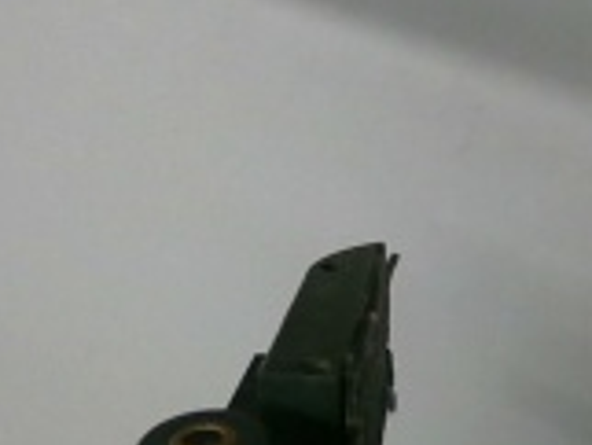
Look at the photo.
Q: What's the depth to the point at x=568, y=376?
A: 0.137m
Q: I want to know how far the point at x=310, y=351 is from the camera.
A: 0.079m
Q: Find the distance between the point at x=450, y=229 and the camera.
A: 0.157m
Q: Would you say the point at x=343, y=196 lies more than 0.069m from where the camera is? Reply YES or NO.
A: YES
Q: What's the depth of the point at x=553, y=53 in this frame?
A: 0.160m
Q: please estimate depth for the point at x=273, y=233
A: 0.174m
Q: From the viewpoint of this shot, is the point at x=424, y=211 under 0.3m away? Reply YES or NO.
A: YES
